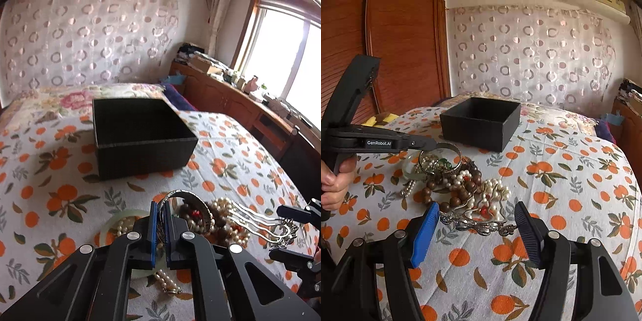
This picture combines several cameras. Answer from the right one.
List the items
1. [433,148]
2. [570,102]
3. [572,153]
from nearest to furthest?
[433,148] → [572,153] → [570,102]

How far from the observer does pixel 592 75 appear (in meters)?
1.344

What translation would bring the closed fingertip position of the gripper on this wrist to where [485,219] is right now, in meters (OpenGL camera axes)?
(0.008, -0.027, -0.039)

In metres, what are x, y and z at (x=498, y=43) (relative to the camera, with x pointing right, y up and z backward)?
(0.244, 1.602, -1.624)

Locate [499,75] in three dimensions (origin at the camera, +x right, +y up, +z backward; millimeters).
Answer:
(269, 1218, -1917)

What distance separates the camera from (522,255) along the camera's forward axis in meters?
0.129

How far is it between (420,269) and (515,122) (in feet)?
0.987

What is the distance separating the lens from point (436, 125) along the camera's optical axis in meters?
0.368

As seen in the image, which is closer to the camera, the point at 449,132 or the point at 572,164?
the point at 572,164

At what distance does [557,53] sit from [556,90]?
526 millimetres

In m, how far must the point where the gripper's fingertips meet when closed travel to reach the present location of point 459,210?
0.057

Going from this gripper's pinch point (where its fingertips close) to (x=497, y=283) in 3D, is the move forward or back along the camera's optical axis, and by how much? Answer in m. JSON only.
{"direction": "back", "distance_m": 0.020}

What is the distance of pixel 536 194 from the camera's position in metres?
0.192

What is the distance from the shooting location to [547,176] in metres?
0.216

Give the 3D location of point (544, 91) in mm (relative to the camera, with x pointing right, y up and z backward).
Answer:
(874, 951, -1814)

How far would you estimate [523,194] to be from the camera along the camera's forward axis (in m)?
0.194

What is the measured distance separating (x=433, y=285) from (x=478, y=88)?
7.863ft

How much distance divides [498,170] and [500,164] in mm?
17

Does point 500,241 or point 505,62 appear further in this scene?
point 505,62

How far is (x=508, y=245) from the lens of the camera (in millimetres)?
139

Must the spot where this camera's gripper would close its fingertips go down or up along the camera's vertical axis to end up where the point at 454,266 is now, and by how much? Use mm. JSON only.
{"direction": "down", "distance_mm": 63}

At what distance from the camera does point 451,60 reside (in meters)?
1.996

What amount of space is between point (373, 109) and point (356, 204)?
2.878 feet

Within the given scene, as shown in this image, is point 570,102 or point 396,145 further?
point 570,102

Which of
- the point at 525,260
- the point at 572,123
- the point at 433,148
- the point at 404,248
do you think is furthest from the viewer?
the point at 572,123

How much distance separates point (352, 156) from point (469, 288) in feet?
0.617

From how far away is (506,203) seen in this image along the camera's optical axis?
18.4cm
